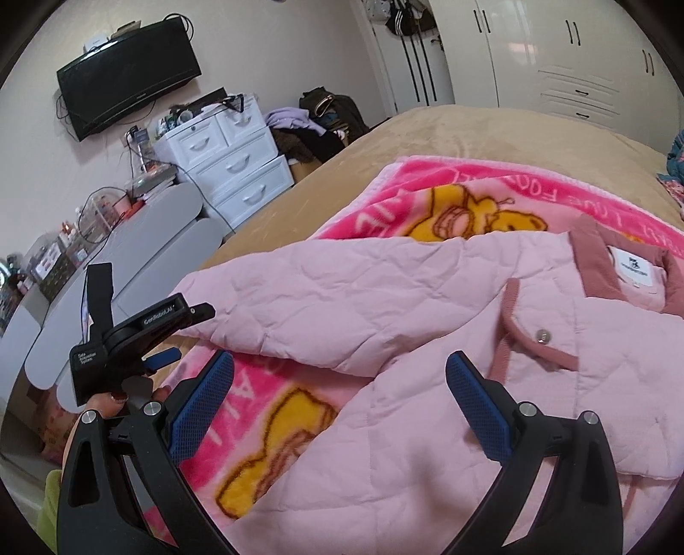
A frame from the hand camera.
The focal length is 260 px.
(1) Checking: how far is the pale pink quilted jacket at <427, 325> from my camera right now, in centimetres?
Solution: 22.1 centimetres
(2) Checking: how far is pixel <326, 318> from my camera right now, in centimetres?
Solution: 24.9 centimetres
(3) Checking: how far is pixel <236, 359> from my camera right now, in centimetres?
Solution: 29.2 centimetres
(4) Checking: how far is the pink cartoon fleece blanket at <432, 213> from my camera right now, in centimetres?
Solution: 38.6 centimetres
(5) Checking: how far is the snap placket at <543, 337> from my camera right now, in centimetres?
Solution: 15.8 centimetres
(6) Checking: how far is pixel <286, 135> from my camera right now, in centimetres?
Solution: 130.1 centimetres
